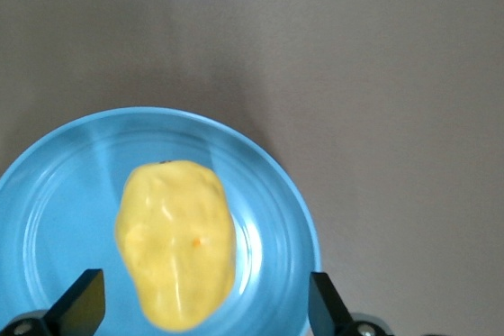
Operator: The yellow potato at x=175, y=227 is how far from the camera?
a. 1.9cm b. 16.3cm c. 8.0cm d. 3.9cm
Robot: b.
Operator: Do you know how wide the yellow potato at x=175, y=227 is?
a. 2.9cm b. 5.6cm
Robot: b.
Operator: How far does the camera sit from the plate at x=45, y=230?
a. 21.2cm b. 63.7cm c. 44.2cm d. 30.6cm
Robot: a.
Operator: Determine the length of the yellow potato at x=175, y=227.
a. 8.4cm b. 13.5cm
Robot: a.
